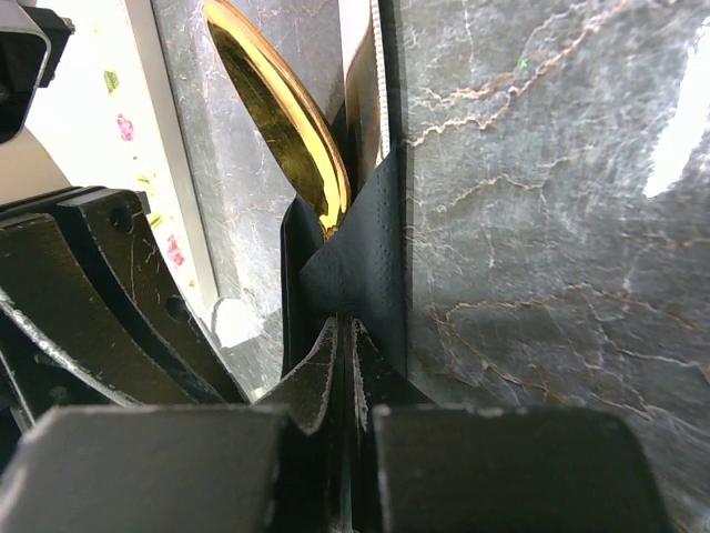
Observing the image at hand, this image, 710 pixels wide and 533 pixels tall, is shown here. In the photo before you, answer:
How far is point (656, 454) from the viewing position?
2.95 inches

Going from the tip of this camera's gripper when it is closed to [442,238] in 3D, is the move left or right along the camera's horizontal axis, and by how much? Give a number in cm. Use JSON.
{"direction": "right", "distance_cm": 2.3}

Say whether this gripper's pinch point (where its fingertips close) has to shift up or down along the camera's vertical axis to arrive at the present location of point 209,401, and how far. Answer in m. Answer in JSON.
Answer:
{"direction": "down", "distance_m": 0.019}

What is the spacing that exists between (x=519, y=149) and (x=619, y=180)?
18mm

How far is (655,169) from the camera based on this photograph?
0.198ft

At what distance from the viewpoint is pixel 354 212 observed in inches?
4.83

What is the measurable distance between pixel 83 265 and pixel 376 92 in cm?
9.7

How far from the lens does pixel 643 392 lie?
7.3cm

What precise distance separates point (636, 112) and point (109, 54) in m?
0.457

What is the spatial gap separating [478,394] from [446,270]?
0.034 m

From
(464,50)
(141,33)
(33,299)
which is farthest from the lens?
(141,33)

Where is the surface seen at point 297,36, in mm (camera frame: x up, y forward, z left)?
(68, 127, 16)

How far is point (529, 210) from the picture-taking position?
80mm

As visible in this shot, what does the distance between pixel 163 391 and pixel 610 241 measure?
0.117 meters

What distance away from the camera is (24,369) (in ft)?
0.386

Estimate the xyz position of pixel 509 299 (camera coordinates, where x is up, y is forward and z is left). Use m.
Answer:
(-0.007, 0.092, -0.033)

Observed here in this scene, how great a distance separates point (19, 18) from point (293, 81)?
0.221 feet

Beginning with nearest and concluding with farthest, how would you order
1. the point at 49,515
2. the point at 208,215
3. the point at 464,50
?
1. the point at 49,515
2. the point at 464,50
3. the point at 208,215

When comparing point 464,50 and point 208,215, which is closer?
point 464,50

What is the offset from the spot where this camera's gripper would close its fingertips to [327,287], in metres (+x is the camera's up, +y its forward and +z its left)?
(0.014, 0.000, 0.007)

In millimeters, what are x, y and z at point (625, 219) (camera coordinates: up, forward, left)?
(7, 66, -42)

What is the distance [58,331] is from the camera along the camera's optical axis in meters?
0.110

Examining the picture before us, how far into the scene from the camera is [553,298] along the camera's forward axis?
0.082 metres

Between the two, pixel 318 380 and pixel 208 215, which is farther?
pixel 208 215

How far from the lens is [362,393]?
0.276 ft

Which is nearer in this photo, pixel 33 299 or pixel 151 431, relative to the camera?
pixel 151 431

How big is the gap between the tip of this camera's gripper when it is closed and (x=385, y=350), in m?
0.019
